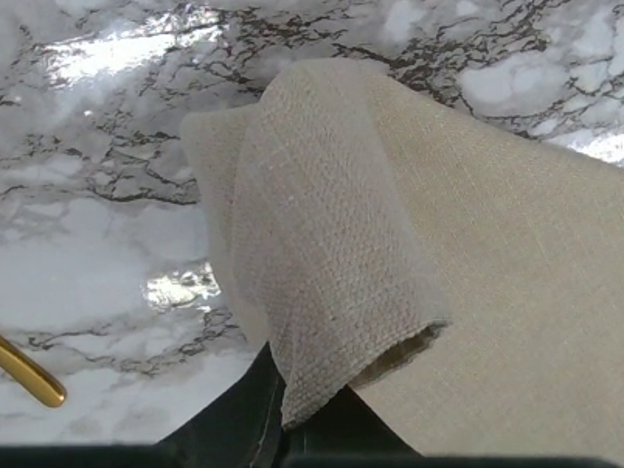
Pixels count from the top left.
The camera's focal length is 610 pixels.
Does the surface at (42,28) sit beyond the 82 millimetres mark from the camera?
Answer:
Yes
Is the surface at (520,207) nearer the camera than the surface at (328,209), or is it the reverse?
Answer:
The surface at (328,209)
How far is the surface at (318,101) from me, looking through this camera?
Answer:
146 millimetres
